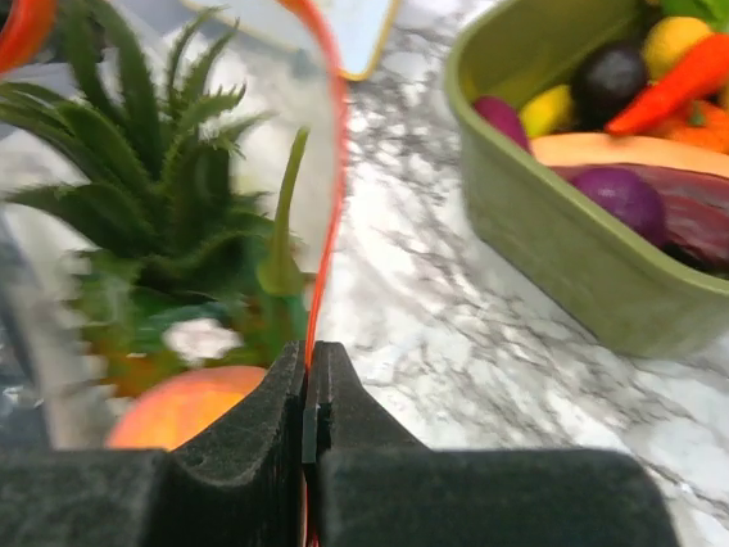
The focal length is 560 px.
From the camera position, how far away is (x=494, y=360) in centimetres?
46.1

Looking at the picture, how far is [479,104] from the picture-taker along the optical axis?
1.389 ft

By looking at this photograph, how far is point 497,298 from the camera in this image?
1.595 ft

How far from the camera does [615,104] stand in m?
0.457

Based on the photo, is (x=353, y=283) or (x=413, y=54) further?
(x=413, y=54)

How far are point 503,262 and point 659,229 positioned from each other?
15.2 cm

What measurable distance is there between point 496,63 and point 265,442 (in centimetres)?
42.4

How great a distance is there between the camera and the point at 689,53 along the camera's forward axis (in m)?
0.454

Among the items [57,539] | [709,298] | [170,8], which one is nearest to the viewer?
[57,539]

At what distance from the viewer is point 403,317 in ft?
1.599

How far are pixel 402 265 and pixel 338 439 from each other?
0.432 metres

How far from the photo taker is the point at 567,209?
33.8cm

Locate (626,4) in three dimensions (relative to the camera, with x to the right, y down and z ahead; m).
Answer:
(0.241, -0.248, 0.523)

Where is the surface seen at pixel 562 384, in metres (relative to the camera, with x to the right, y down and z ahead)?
(0.157, 0.088, 0.447)

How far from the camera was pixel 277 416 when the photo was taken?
0.092 meters

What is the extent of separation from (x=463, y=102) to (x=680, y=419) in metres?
0.288

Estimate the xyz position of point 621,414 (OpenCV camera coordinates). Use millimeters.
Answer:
(197, 108, 432)

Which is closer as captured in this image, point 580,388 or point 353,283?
point 580,388

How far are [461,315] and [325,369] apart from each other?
37.6 centimetres

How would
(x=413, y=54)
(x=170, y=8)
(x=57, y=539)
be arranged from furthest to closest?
(x=170, y=8) > (x=413, y=54) > (x=57, y=539)

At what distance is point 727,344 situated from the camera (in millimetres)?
449

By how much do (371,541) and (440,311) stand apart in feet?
1.506

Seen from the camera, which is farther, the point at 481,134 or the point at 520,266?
the point at 520,266
